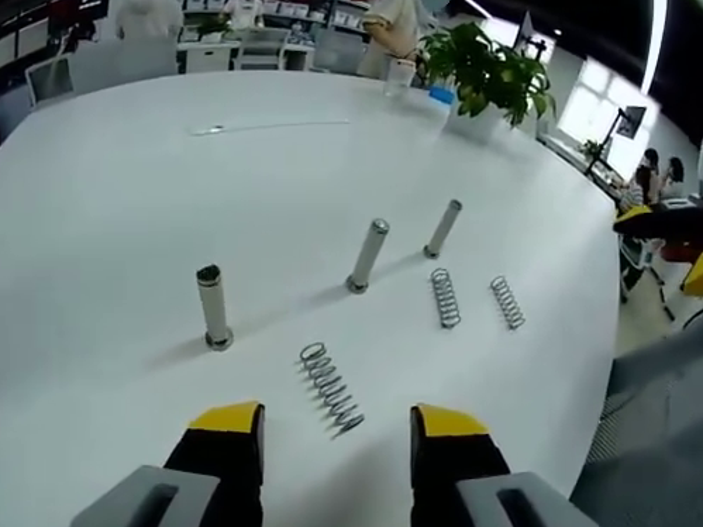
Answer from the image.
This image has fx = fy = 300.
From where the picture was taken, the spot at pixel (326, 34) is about 1.877 m away.
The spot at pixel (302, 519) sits 0.100 m from the camera.
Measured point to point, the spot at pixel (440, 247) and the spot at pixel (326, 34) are 2.459 m apart.
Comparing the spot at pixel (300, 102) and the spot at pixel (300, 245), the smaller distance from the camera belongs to the spot at pixel (300, 245).
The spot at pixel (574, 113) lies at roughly 3.673 m from the camera.
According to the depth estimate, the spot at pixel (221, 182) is 0.279 m from the camera.
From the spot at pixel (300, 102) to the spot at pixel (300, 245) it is 0.483 m.
